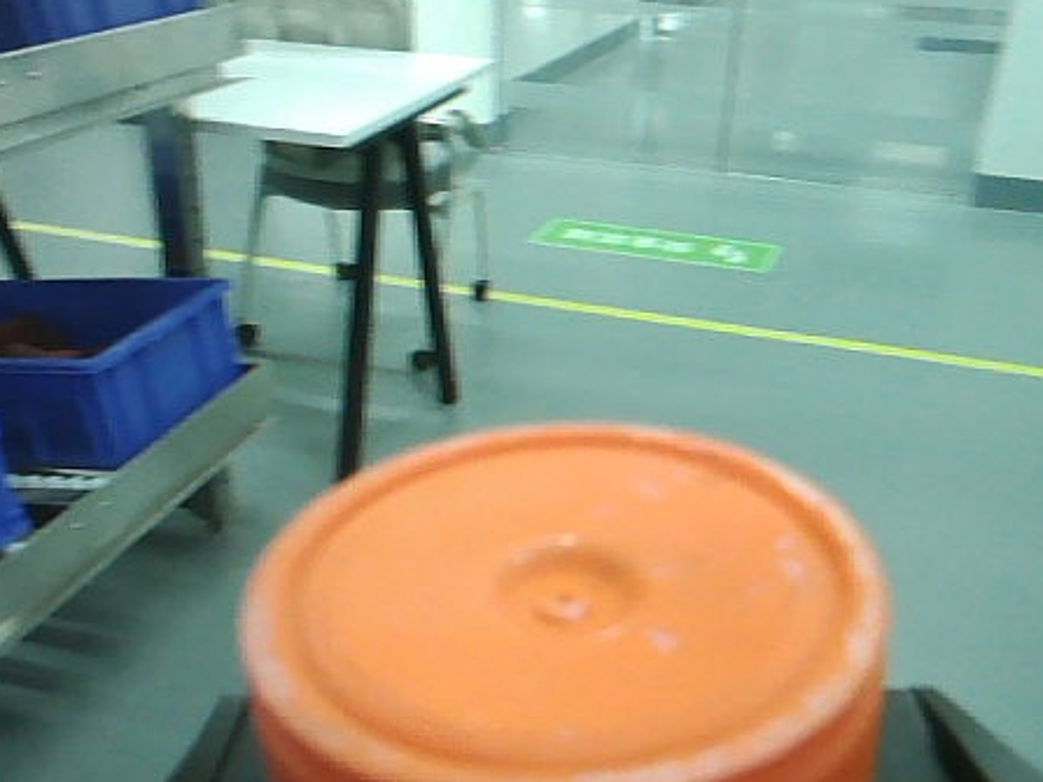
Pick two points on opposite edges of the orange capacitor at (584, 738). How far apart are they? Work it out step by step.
Actual size ≈ 4.0 cm
Edge pixels: (257, 738), (878, 738)
Size in the image = 878 - 257 = 621 px
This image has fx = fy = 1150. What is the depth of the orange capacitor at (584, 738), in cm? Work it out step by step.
Depth = focal length × actual size / size in the image = 1150 × 4.0 / 621 = 7.4 cm
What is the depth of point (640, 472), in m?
0.092
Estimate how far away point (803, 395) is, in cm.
272.7
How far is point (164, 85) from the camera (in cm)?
161.1
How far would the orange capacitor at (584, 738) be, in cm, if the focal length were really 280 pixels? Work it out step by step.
Depth = focal length × actual size / size in the image = 280 × 4.0 / 621 = 1.8 cm
